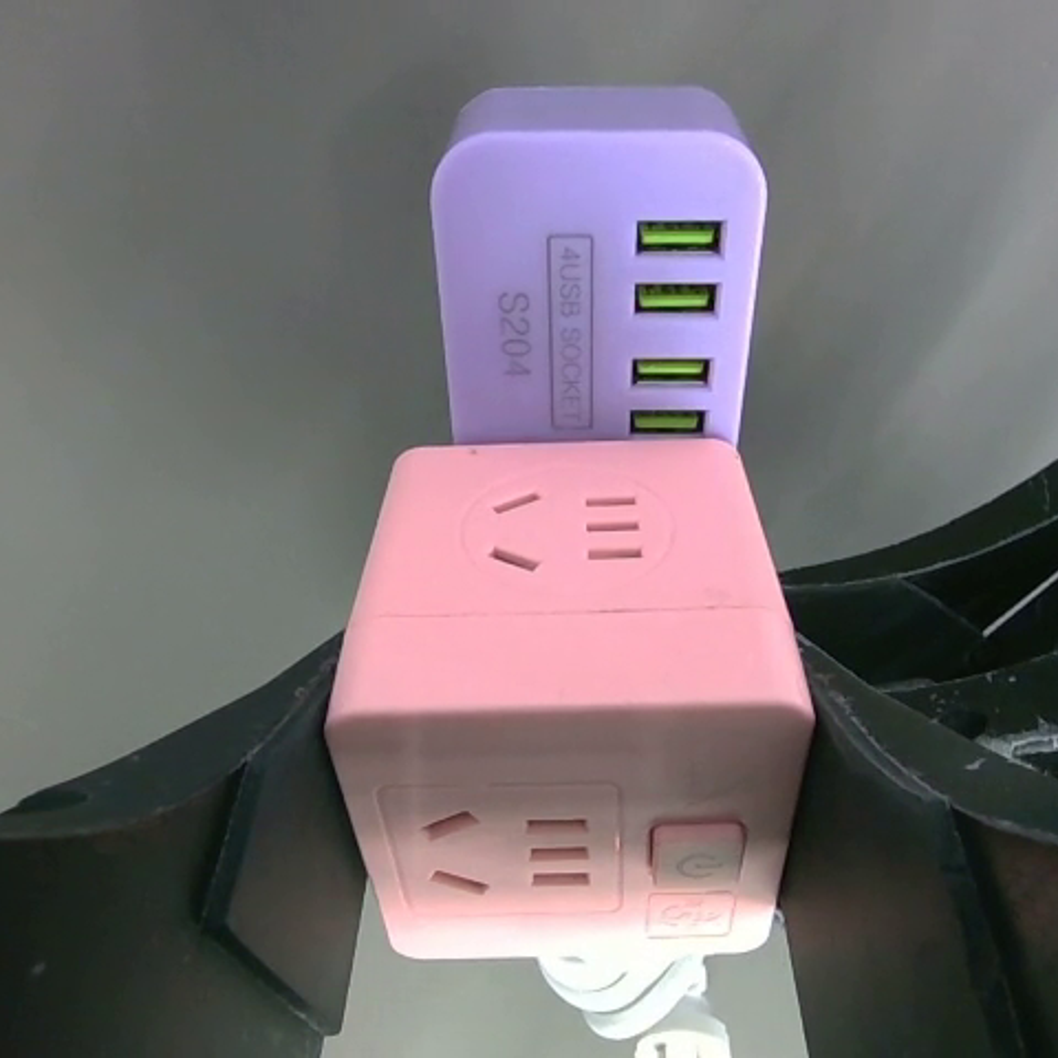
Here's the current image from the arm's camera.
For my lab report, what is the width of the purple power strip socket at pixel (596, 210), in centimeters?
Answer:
4.8 cm wide.
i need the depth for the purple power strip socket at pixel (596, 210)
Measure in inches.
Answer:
Close to 4.9 in.
